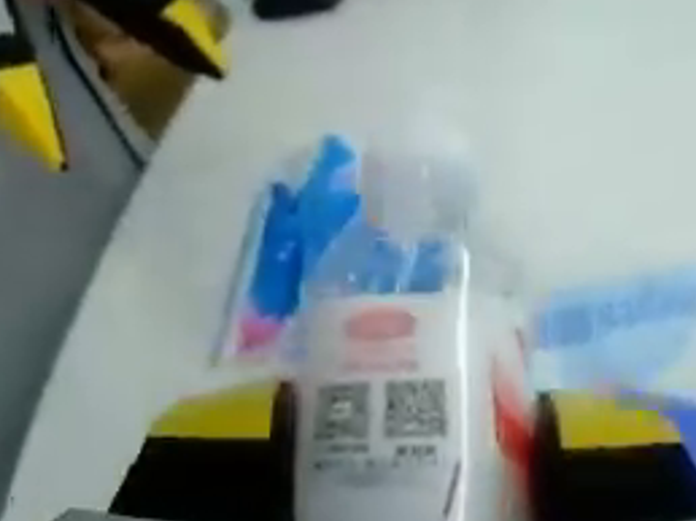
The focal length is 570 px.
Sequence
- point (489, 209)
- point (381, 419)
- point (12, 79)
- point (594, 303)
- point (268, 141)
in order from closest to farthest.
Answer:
point (381, 419)
point (12, 79)
point (594, 303)
point (489, 209)
point (268, 141)

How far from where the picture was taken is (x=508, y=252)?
0.986 feet

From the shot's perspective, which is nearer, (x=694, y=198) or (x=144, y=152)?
(x=694, y=198)

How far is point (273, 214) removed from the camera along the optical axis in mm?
328

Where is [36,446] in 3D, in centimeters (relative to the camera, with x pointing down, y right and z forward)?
(10.1, -15.7, 25.0)

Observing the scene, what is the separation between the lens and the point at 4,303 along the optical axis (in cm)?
30.8

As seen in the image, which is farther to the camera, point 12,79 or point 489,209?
point 489,209

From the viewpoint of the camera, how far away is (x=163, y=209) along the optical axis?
0.366 m

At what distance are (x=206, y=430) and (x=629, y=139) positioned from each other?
348 millimetres

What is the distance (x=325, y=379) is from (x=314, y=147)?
309 millimetres

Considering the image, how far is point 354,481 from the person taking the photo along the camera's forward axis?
89 millimetres

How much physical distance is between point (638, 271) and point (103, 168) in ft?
1.162

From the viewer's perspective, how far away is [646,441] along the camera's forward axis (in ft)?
0.282

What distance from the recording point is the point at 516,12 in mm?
506

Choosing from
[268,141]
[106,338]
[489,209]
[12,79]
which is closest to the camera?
[12,79]

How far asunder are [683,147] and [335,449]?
34.7cm

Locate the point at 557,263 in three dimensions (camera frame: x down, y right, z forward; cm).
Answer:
(0.4, 10.9, 29.0)

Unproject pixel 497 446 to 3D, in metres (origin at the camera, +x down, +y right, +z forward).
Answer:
(0.033, 0.025, 0.094)

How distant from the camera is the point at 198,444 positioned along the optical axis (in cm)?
9.2

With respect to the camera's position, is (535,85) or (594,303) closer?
(594,303)

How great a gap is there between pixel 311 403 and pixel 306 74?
0.411 metres

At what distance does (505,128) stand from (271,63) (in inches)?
9.01

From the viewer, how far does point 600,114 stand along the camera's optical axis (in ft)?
1.222
